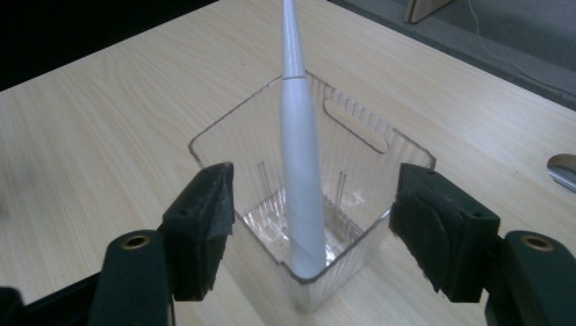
Q: From this vantage point, how far off is the white toothbrush at (299, 169)? Answer in a sentence.
A: Its depth is about 18.6 cm.
Q: Estimate the camera's range to the surface at (530, 197). Tell me briefly.
A: Around 26.0 cm.
Q: From the viewpoint of this shot, is the surface at (254, 237) under 29 cm away? (Y/N)
A: Y
Q: From where this photo was taken, how far away is the surface at (84, 79)? Answer in a sentence.
A: It's about 40.4 cm away.
Q: Give me the depth of the surface at (519, 68). Tell me briefly.
A: 137.7 cm.
Q: Does the surface at (378, 160) appear closer to the camera than the surface at (383, 67) in this picture? (Y/N)
A: Y
Q: 100 cm — is the surface at (44, 57) closer than that to the camera? (Y/N)
A: Y
